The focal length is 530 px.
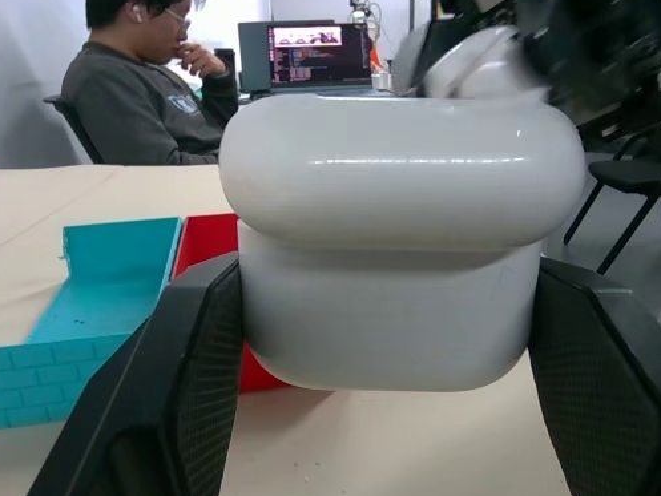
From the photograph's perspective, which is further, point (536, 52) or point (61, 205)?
point (61, 205)

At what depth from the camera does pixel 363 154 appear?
2.88 inches

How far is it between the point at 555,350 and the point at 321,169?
0.154ft

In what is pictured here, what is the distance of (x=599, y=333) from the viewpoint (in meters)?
0.07

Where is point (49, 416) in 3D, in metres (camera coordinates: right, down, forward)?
(-0.132, 0.080, 0.251)

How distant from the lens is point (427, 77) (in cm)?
10.2

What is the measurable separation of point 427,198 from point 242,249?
0.03m

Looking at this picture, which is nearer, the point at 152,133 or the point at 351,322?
the point at 351,322

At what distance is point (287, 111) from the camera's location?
0.08m

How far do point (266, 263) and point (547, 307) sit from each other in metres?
0.05

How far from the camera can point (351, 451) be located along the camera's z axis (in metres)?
0.23

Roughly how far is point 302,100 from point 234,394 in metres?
0.05

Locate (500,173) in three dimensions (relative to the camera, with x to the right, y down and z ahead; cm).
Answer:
(2.4, -1.0, 7.2)

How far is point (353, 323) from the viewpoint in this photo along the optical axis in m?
0.09

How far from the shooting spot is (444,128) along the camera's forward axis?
75mm

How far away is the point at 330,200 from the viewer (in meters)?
0.07

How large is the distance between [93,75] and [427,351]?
3.328ft

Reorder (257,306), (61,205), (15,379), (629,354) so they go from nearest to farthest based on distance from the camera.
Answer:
(629,354), (257,306), (15,379), (61,205)

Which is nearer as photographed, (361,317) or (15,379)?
(361,317)

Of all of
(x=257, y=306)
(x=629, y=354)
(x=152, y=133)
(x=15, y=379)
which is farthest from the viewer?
(x=152, y=133)

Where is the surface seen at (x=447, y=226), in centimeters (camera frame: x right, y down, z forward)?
(1.7, -0.3, 7.4)

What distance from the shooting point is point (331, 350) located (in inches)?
3.46

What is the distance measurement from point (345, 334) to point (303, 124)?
0.03 m
